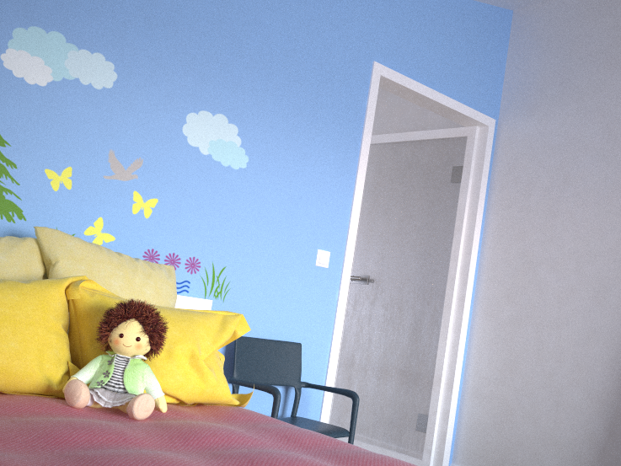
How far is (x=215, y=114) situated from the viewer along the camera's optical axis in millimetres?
3237

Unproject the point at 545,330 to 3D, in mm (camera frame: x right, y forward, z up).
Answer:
(1269, 3959, -527)

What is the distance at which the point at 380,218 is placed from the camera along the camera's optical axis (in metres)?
4.89

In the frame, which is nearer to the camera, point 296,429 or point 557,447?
point 296,429

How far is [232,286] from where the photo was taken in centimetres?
330

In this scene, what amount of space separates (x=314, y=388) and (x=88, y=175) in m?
1.38

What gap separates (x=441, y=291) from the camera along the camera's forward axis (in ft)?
14.5

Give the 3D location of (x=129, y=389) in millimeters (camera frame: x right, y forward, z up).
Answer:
(-504, 2089, -437)

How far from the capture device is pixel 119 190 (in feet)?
9.72

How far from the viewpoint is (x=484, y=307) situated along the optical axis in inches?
169

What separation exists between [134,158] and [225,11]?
30.8 inches

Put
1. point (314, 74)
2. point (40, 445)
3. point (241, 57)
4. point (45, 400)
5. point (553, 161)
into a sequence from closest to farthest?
point (40, 445)
point (45, 400)
point (241, 57)
point (314, 74)
point (553, 161)

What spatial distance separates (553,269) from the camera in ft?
13.1

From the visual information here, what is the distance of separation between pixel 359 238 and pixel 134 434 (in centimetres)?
335

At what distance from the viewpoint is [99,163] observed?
9.55ft

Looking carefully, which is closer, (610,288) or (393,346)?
(610,288)

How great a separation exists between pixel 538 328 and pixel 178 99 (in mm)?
2254

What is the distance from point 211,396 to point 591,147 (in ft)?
8.56

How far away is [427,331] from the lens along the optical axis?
4441mm

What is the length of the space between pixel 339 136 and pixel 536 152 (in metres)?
1.27

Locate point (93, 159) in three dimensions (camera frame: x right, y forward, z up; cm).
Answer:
(-83, 290, 28)

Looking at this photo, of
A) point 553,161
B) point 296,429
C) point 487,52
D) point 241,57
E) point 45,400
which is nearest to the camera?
point 45,400

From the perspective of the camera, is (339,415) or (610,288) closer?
(610,288)
